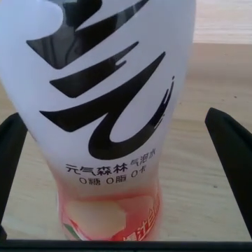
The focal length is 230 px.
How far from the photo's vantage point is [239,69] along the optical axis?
30.6 centimetres

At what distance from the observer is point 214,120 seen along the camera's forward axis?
11.7cm

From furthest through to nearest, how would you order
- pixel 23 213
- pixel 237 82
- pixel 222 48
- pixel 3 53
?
pixel 222 48
pixel 237 82
pixel 23 213
pixel 3 53

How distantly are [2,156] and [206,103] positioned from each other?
220mm

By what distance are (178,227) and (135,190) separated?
8.3 cm

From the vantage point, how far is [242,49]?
0.35 metres

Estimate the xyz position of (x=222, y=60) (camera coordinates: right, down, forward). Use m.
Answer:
(0.130, -0.089, 0.323)

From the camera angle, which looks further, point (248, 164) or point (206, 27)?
point (206, 27)

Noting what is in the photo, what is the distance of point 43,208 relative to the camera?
171 millimetres

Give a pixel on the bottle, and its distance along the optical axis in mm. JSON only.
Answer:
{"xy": [103, 77], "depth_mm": 55}

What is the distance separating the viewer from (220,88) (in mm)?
274

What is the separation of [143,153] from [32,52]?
0.05 m

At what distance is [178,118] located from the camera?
0.24m

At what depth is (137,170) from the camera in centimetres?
8.5

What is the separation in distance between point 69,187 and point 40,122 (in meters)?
0.04

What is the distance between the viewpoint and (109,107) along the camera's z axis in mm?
61

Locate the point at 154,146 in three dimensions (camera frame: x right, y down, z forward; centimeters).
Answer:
(1.0, 0.7, 8.2)

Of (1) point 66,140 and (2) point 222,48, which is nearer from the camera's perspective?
(1) point 66,140
